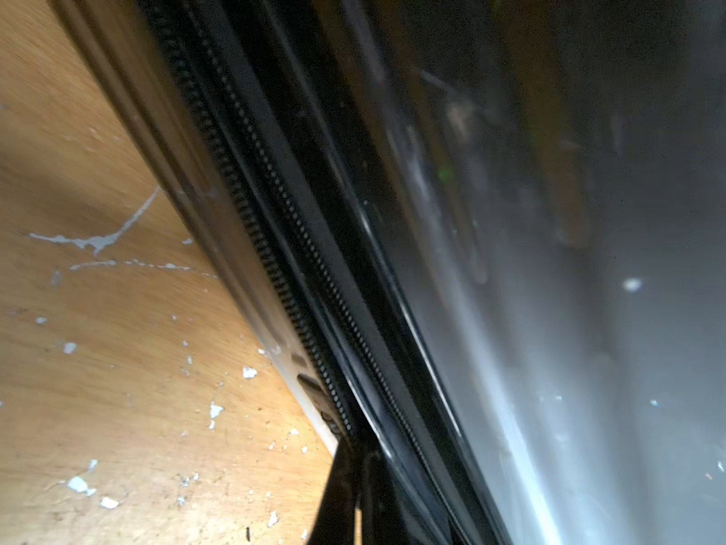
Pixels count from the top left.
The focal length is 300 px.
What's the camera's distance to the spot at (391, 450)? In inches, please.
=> 3.9
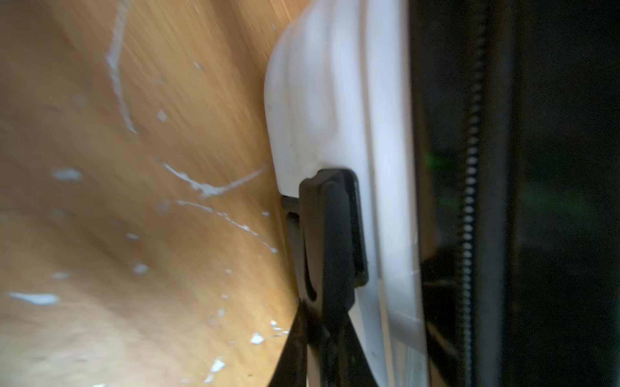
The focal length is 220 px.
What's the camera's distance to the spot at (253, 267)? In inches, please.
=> 5.3
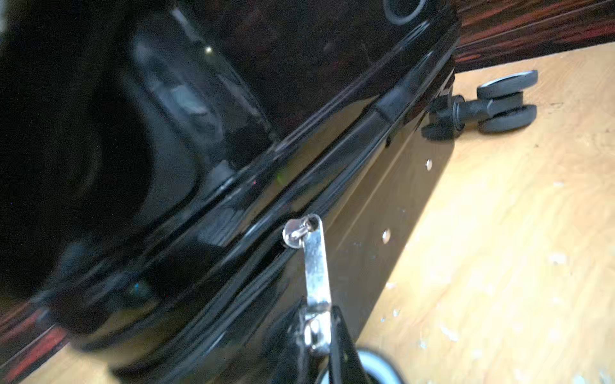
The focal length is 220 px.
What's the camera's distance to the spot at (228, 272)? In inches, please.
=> 3.0
